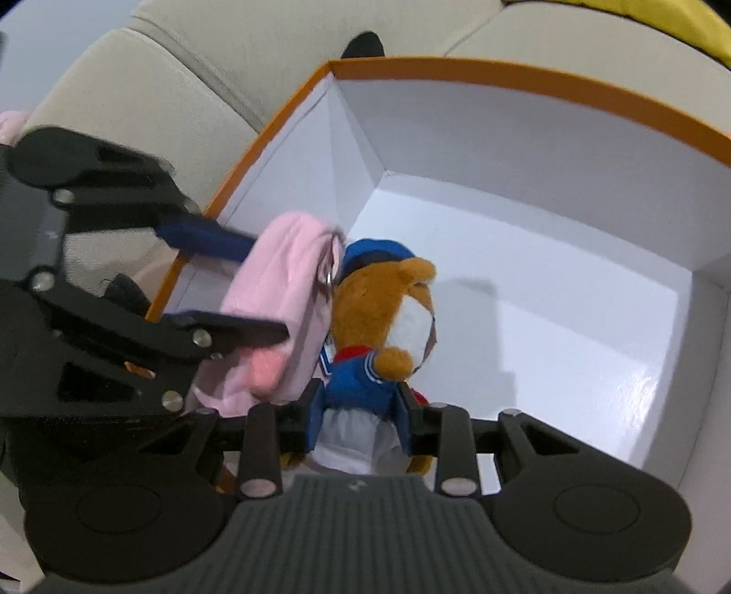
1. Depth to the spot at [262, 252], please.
0.161 m
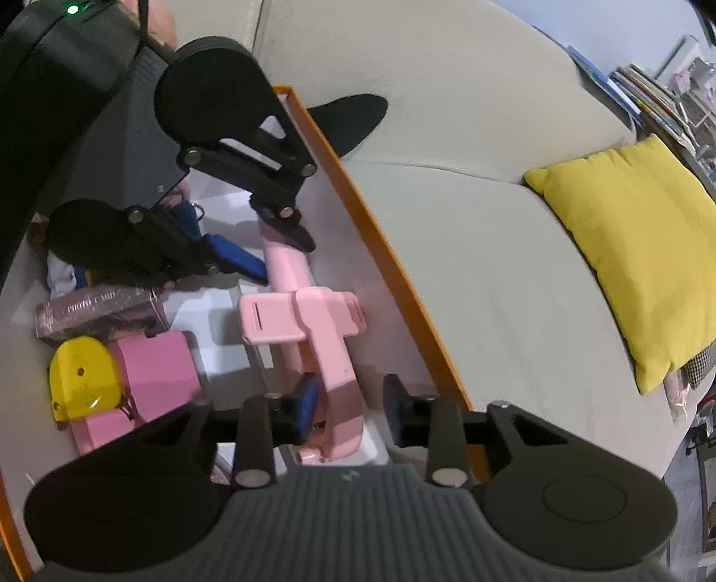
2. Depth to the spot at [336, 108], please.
0.358 m
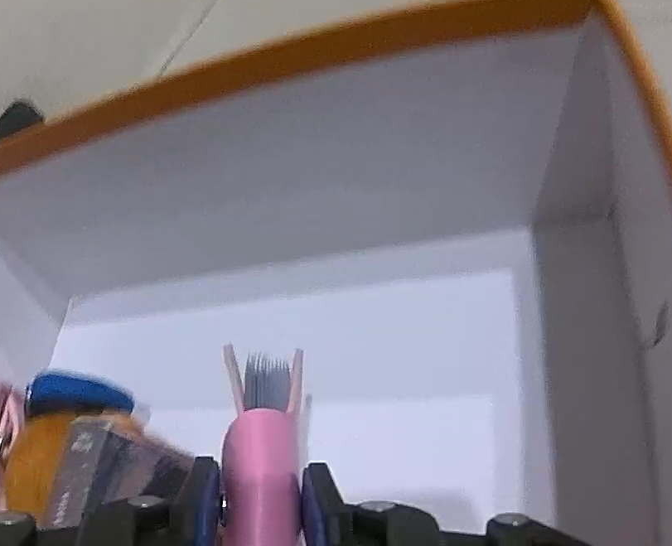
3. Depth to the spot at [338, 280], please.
0.270 m
